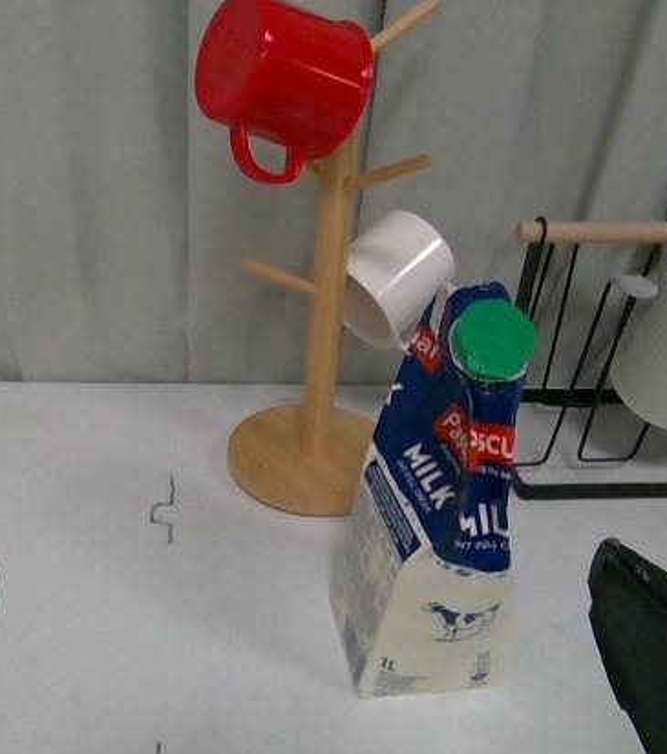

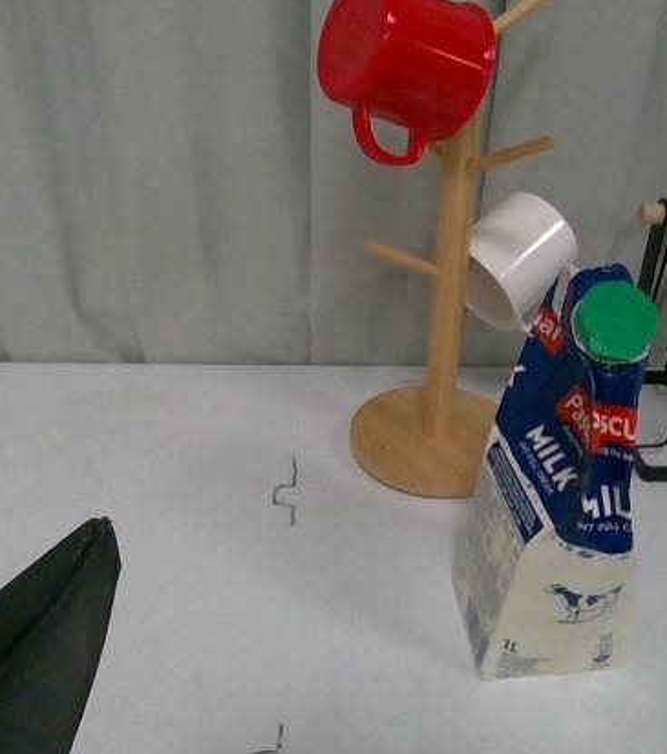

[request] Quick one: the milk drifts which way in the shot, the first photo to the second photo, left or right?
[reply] Right.
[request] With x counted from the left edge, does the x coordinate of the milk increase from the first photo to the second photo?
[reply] Yes.
